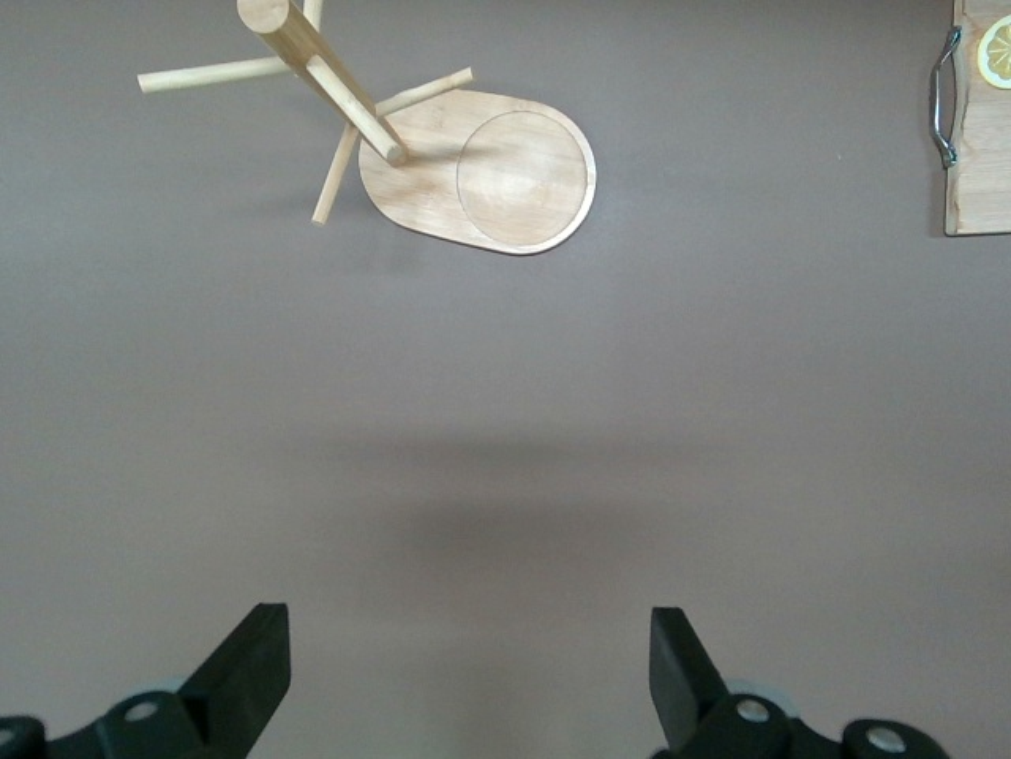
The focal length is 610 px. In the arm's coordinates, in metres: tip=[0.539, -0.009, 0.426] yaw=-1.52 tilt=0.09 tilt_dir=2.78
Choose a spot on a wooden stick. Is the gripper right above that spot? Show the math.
Wooden stick: pixel (261, 67)
Spot straight below the gripper: (515, 375)
Gap right in the picture: about -0.131 m
Gap up in the picture: about 0.209 m
Picture right, in the arm's axes = (cos(yaw), sin(yaw)) = (cos(-1.52), sin(-1.52)) = (0.051, -0.999)
Picture up, in the arm's axes = (-sin(yaw), cos(yaw)) = (0.999, 0.051)
Move = gap right * picture right + gap up * picture up = -0.131 * (0.051, -0.999) + 0.209 * (0.999, 0.051) = (0.202, 0.142) m
Goal = tip + move = (0.539, -0.009) + (0.202, 0.142) = (0.741, 0.133) m
Distance to move = sqrt(0.202^2 + 0.142^2) = 0.247 m
Lined up (within 0.02 m)? 0.247 >= 0.02, so no
